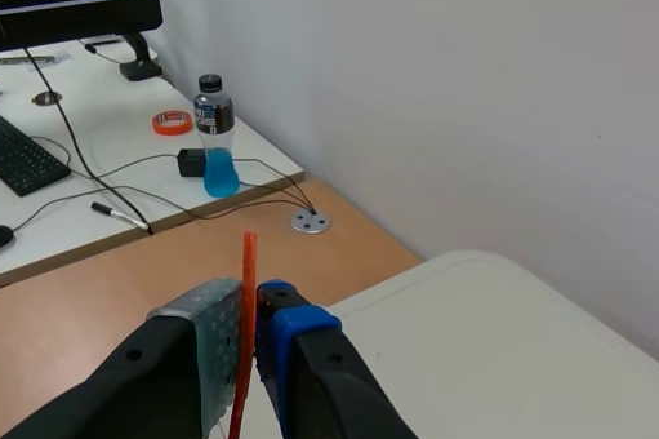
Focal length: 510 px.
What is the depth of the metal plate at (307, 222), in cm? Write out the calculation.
True size ~ 7.2 cm
Edge pixels: (292, 219), (330, 224)
Apparent size = sqrt((330 - 292)**2 + (224 - 219)**2) = 38 px
Depth = focal length * true size / apparent size = 510 * 7.2 / 38 = 96.6 cm
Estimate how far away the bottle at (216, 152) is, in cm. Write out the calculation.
True size ~ 22.3 cm
Edge pixels: (211, 74), (220, 197)
Apparent size = sqrt((220 - 211)**2 + (197 - 74)**2) = 123 px
Depth = focal length * true size / apparent size = 510 * 22.3 / 123 = 92.5 cm
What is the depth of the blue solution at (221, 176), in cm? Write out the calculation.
True size ~ 9.1 cm
Edge pixels: (221, 149), (221, 196)
Apparent size = 196 - 149 = 47 px
Depth = focal length * true size / apparent size = 510 * 9.1 / 47 = 98.7 cm
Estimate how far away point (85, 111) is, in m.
1.234
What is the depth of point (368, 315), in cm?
47.4
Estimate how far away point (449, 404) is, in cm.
40.8
